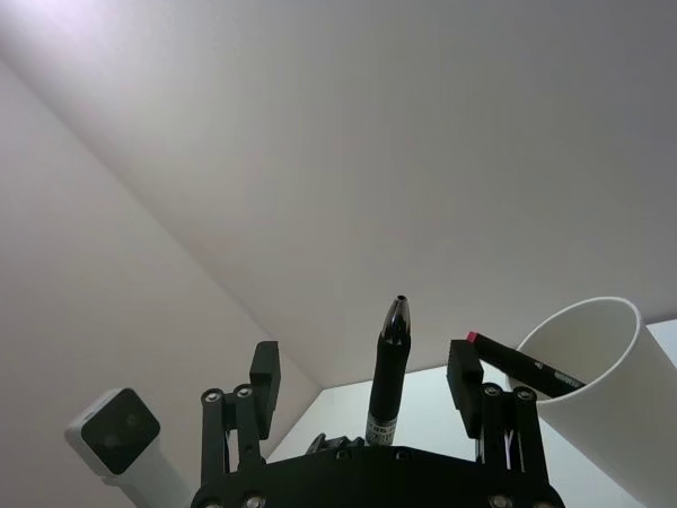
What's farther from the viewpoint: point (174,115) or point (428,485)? point (174,115)
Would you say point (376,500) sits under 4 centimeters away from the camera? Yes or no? no
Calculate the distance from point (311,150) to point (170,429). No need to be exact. 64 centimeters
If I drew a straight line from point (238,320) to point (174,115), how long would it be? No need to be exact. 48 centimeters
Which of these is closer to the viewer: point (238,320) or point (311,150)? point (311,150)
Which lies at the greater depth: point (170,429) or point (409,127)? point (170,429)
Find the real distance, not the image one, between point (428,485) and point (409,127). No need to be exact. 38 centimeters
